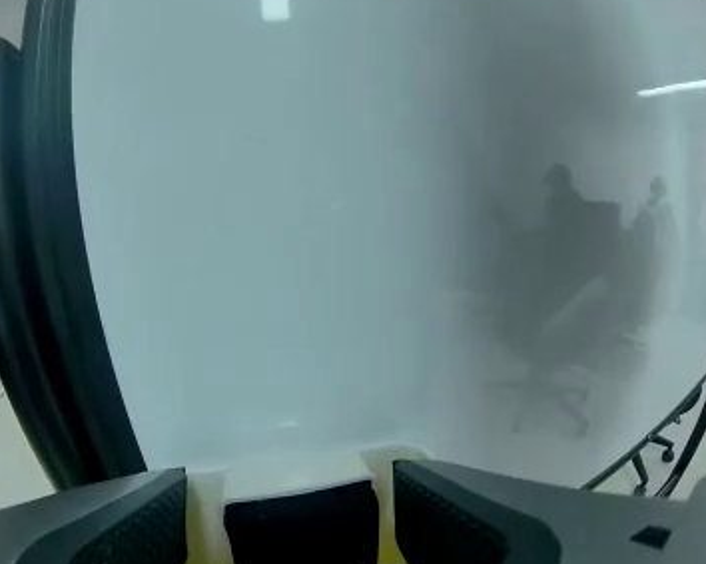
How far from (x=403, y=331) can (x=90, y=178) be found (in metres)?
0.12

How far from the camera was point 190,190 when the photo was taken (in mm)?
83

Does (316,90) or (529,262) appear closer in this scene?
(316,90)

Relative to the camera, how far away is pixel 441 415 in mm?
134

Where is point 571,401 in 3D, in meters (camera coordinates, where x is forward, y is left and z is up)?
(0.171, -0.145, -0.073)

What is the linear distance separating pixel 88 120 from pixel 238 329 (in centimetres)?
8.6

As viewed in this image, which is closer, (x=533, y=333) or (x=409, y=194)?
(x=409, y=194)

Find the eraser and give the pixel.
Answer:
(300,531)

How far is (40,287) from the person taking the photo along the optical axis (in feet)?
0.24

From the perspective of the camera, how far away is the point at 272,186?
0.09 metres

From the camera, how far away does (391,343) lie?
0.12 metres

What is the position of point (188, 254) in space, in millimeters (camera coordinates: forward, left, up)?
(86, 52, 10)

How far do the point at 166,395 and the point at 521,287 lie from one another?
0.16 metres

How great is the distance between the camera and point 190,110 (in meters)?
0.08

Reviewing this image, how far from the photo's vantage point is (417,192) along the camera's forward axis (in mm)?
109

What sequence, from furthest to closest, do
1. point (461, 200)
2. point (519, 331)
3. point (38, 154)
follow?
point (519, 331), point (461, 200), point (38, 154)

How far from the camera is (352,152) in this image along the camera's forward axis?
0.10 metres

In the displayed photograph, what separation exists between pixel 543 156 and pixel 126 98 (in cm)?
16.4
